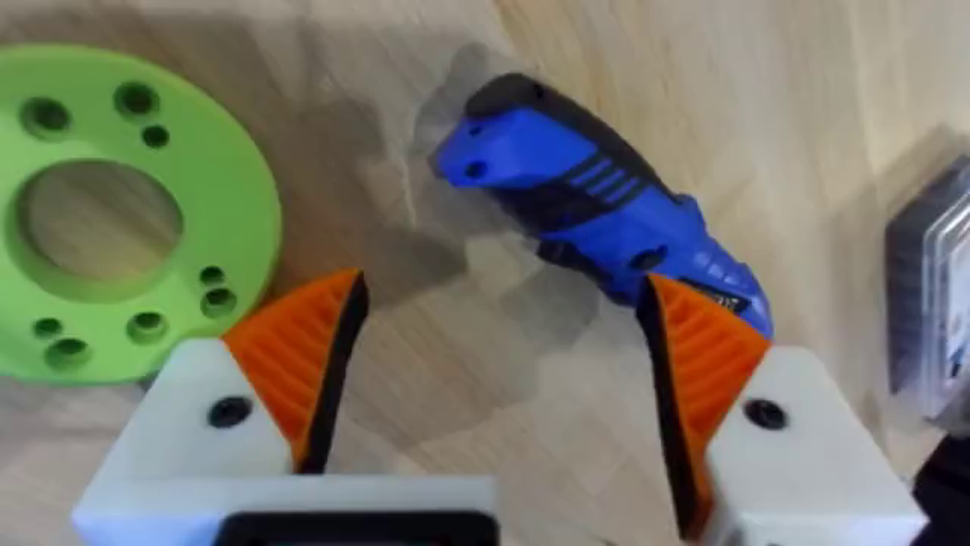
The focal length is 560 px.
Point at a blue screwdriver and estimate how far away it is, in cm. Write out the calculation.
Location: (608, 228)
Edge pixels: (579, 269), (656, 174)
Apparent size = √((656 − 579)² + (269 − 174)²) = 122 px
Physical size ≈ 4.4 cm
Depth = focal length × physical size / apparent size = 560 × 4.4 / 122 = 20.2 cm
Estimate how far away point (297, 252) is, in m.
0.185
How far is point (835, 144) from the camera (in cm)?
32.4
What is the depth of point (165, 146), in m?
0.140
